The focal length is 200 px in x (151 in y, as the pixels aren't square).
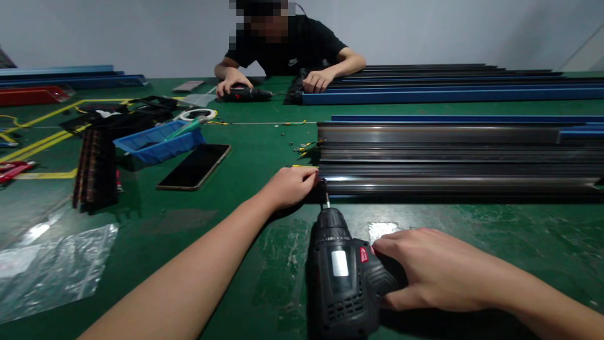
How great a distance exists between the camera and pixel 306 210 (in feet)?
1.070

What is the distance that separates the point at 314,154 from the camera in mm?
440

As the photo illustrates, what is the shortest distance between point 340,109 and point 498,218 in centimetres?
56.4

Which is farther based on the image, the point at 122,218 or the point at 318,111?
the point at 318,111

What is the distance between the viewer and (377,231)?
28.2 centimetres

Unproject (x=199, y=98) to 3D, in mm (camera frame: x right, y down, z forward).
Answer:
(-368, -347, 773)

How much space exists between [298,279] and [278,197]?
0.137 m

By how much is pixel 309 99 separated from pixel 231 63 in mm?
541

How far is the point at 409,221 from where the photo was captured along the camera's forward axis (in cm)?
29.1

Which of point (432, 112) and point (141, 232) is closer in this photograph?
point (141, 232)

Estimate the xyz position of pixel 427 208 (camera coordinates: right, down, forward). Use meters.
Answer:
(0.207, 0.085, 0.306)

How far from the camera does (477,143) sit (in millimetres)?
382

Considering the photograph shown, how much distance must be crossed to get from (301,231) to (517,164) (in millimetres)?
407

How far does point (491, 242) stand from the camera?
24.8 centimetres

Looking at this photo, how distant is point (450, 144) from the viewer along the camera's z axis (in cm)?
38.7

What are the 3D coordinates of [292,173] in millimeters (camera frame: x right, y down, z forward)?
(-13, 7, 318)

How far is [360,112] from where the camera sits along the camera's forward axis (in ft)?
2.082

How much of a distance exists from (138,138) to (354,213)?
0.513 m

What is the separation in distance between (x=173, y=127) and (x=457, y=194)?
0.643 metres

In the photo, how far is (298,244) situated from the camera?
0.279m
